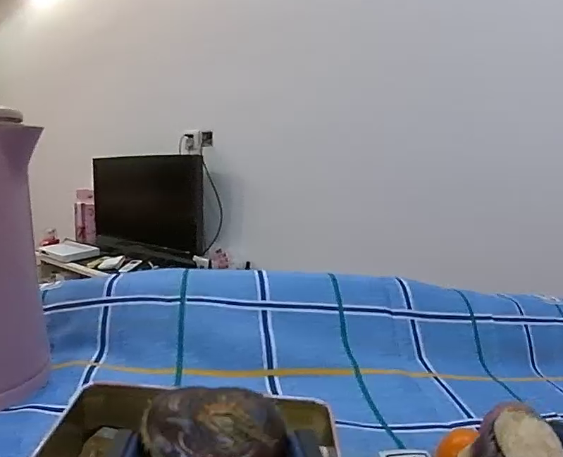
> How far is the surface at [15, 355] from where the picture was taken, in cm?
27.2 centimeters
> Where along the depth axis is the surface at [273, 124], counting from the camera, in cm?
173.9 centimeters
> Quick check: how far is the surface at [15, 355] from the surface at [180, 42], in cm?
199.2 centimeters
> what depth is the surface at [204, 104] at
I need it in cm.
191.6 centimeters
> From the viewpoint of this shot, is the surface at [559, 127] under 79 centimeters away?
nope
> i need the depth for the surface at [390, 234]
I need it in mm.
1517 millimeters
